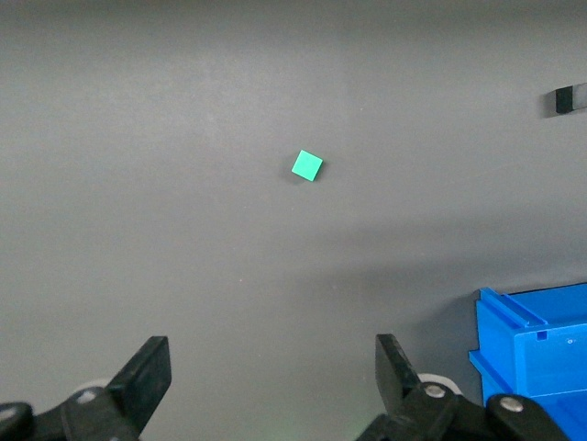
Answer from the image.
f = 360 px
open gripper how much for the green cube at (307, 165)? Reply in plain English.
3.9 cm or so.

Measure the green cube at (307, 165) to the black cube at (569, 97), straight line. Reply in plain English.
My estimate is 39.3 cm.

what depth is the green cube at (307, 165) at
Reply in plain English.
54.5 cm.

